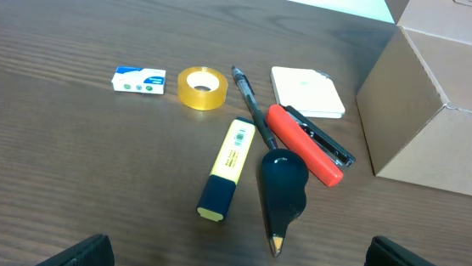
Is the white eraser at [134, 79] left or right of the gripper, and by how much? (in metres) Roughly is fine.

Should be 0.11 m left.

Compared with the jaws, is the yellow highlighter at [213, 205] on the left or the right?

Confirmed: left.

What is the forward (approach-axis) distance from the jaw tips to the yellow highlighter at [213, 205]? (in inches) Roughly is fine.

Close to 4 in.

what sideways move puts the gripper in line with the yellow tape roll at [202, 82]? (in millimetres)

Something like 39 mm left.

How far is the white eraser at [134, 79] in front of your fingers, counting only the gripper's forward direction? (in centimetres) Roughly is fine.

23 cm in the pointing direction.

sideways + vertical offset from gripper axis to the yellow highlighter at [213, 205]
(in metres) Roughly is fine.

You'd move 0.02 m left and 0.06 m down.

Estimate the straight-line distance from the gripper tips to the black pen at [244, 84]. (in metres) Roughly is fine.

0.26 m, roughly.

